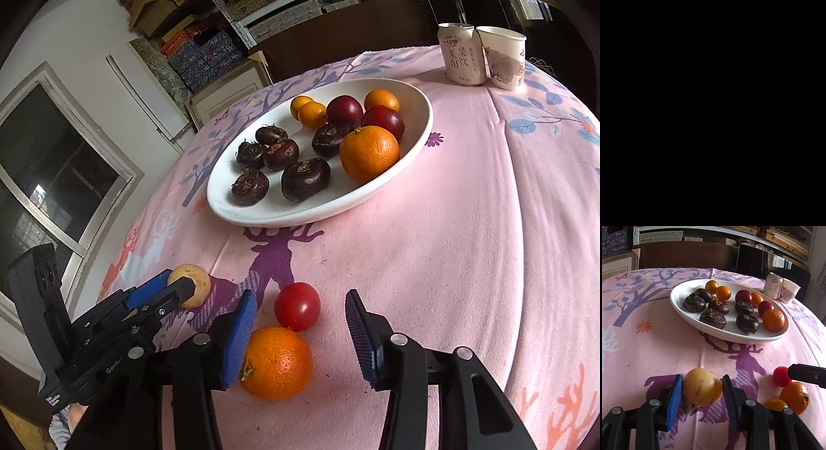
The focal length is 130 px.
The round yellow fruit located at (702, 389) has a depth from the camera of 4.2 inches.
Relative to the camera, pixel (769, 323) sits at a depth of 8.9 inches.
By my estimate, pixel (628, 337) is 6.9 inches from the camera.
Given pixel (700, 366) and pixel (682, 286), the farther one from the lens is pixel (682, 286).
The depth at pixel (663, 385) is 5.3 inches.
In camera coordinates, pixel (632, 431) has a depth of 3.3 inches.
From the viewpoint of this photo, pixel (659, 435) is 3.6 inches away.
